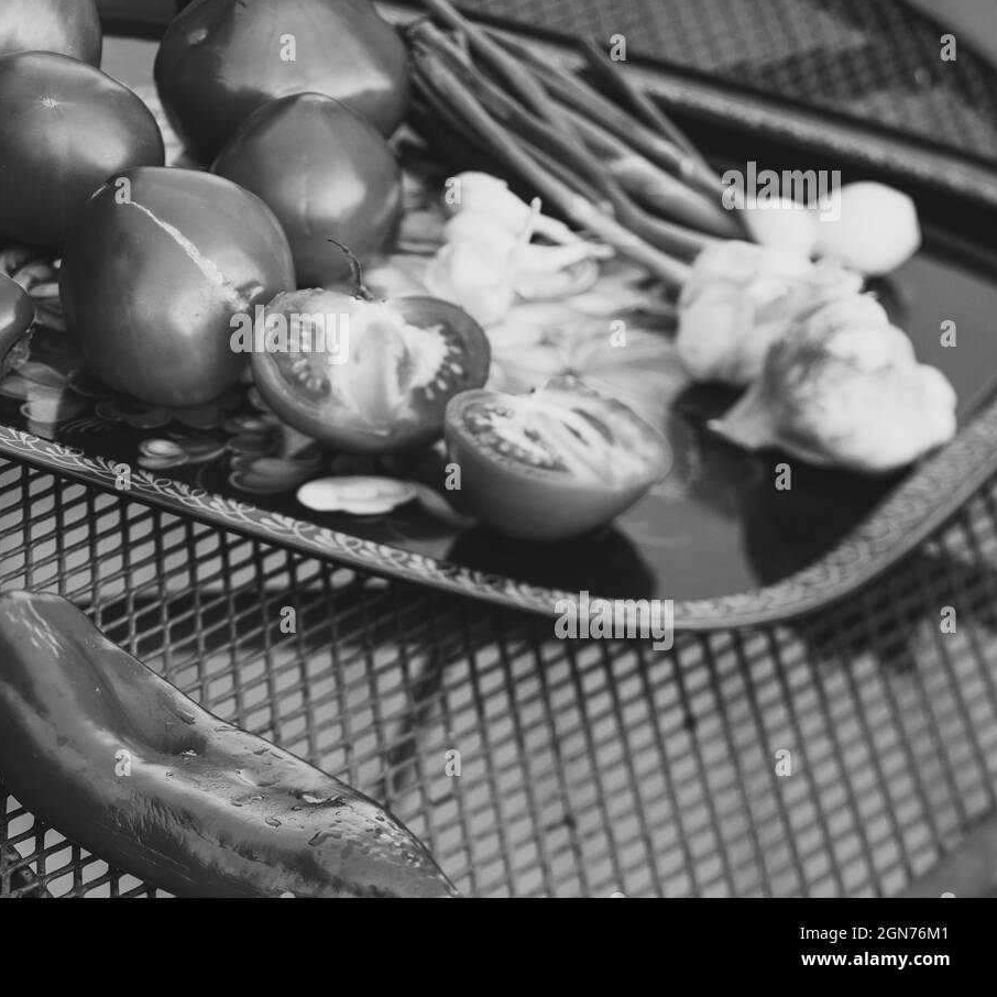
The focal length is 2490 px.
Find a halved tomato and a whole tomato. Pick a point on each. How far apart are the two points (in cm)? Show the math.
Halved tomato: at (366, 366), depth ≈ 74.4 cm
Whole tomato: at (278, 52), depth ≈ 80.9 cm
Gap across the image ≈ 10.6 cm
Depth gap = 80.9 - 74.4 = 6.5 cm
Total distance = √(gap across the image² + depth gap²) = √(10.6² + 6.5²) = 12.4 cm
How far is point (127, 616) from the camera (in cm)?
71.2
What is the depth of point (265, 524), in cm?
71.5
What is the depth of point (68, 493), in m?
0.74
